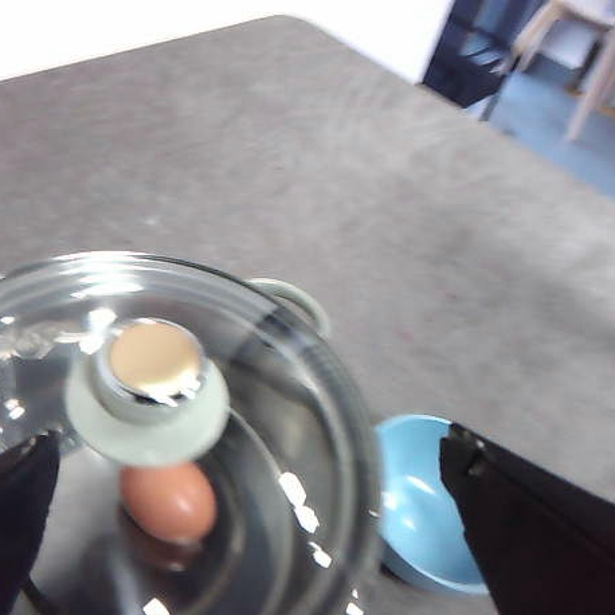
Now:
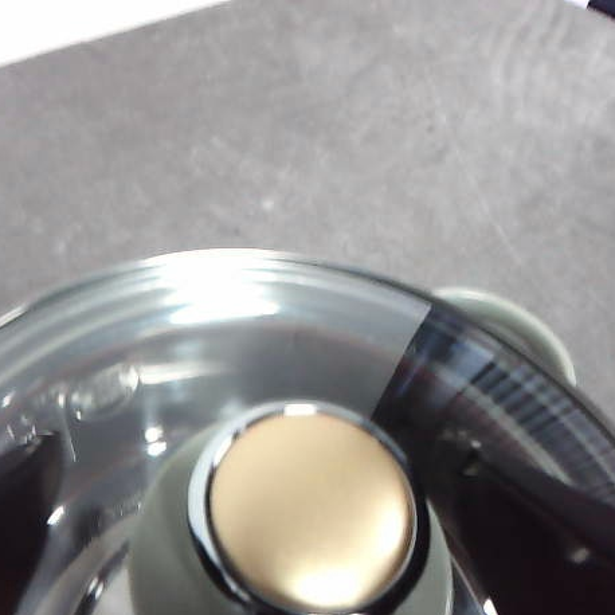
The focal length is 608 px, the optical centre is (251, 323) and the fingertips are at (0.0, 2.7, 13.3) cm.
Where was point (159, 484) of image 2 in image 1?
[81, 368]
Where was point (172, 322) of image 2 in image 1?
[83, 294]
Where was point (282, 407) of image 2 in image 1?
[139, 321]
